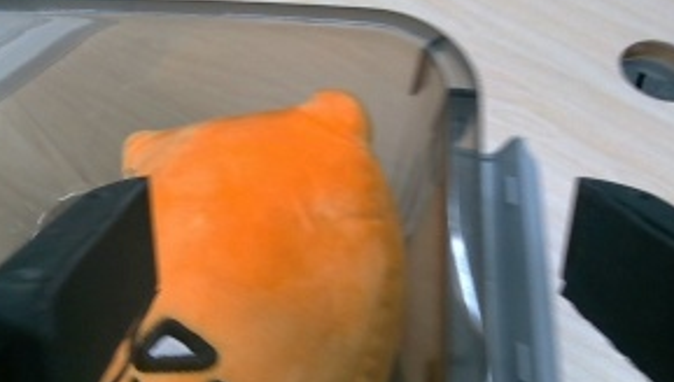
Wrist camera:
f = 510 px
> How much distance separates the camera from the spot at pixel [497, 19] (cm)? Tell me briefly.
In camera coordinates, the spot at pixel [497, 19] has a depth of 34.6 centimetres.
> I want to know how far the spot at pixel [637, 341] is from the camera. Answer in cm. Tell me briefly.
The depth of the spot at pixel [637, 341] is 8.2 centimetres.
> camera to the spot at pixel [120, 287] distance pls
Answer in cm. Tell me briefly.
The distance between the lens and the spot at pixel [120, 287] is 7.8 centimetres.
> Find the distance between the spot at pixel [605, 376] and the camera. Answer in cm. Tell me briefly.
The range from the camera to the spot at pixel [605, 376] is 24.2 centimetres.
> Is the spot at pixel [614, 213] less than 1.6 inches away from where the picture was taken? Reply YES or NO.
NO.
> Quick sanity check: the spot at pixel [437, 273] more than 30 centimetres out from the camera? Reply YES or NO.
NO.
